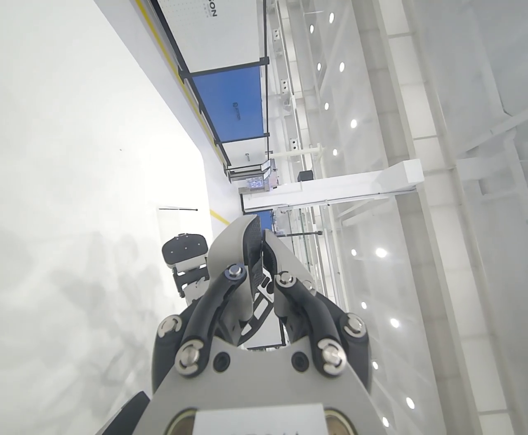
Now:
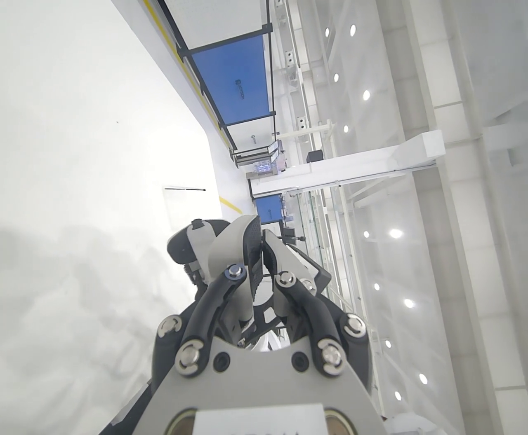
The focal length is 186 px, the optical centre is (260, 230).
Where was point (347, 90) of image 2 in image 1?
[336, 118]
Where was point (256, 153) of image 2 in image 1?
[249, 169]
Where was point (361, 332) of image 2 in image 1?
on the gripper
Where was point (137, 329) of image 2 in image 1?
[129, 339]
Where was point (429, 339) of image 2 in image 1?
[414, 360]
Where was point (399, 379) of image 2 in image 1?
[387, 403]
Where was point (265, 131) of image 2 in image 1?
[258, 150]
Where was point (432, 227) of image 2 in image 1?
[415, 248]
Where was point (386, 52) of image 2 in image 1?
[372, 87]
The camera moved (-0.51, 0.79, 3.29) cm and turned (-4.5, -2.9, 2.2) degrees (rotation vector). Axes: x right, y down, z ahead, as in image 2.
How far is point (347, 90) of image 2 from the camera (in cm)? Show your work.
Match in image 1: (336, 118)
Lens distortion: small
Without the rotation = (336, 118) rotated by (4.5, 2.9, -2.2) degrees = (347, 91)
Disparity in y = 91 - 90 = 1 px, too small to triangulate
Estimated depth: about 362.6 cm
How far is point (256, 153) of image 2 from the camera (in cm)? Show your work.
Match in image 1: (249, 169)
Lens distortion: small
Without the rotation = (249, 169) rotated by (4.5, 2.9, -2.2) degrees = (256, 153)
Disparity in x = 256 - 256 = 0 px, too small to triangulate
Estimated depth: about 351.3 cm
